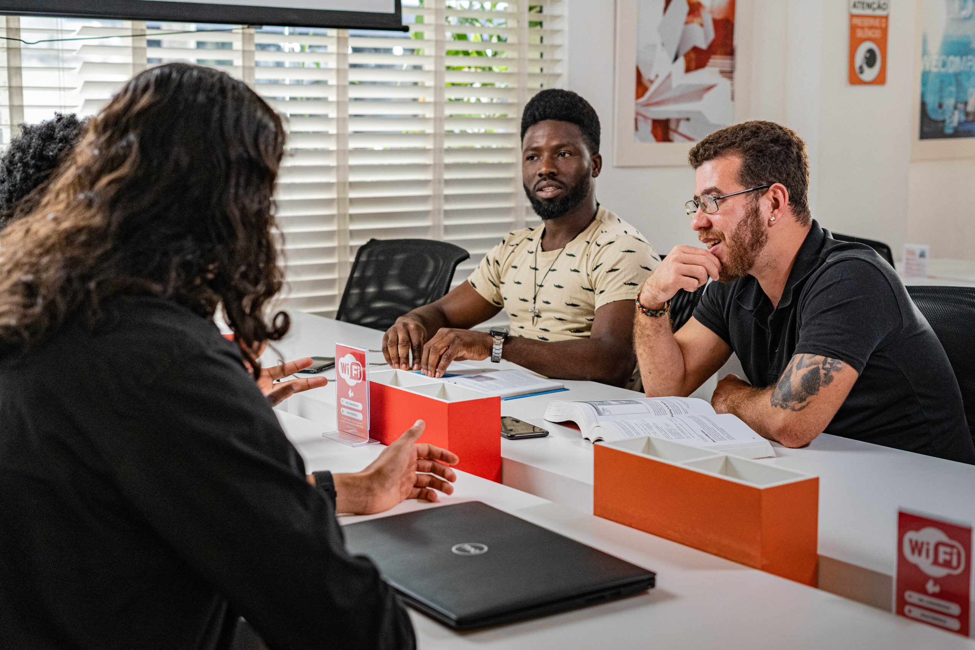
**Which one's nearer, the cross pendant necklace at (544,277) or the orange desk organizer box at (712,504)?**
the orange desk organizer box

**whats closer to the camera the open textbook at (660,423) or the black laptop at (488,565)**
the black laptop

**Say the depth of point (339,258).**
roughly 344 cm

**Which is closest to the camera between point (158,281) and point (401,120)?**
point (158,281)

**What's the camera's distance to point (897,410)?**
roughly 203 cm

